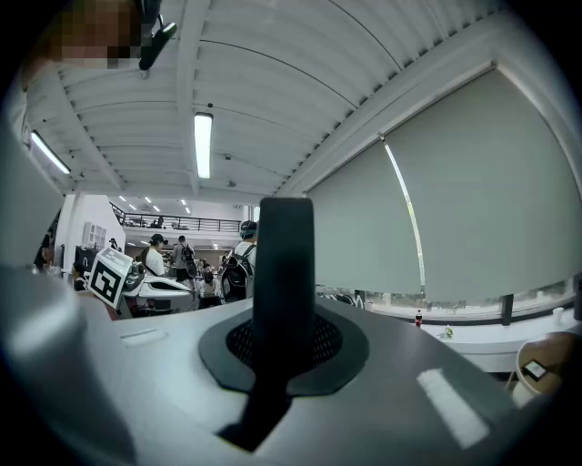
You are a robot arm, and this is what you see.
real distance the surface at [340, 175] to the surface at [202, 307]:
3.4 meters
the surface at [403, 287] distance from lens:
1.1 meters
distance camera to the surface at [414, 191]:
1.1 meters
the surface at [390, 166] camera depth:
1.3 meters
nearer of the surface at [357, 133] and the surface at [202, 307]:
The surface at [357, 133]
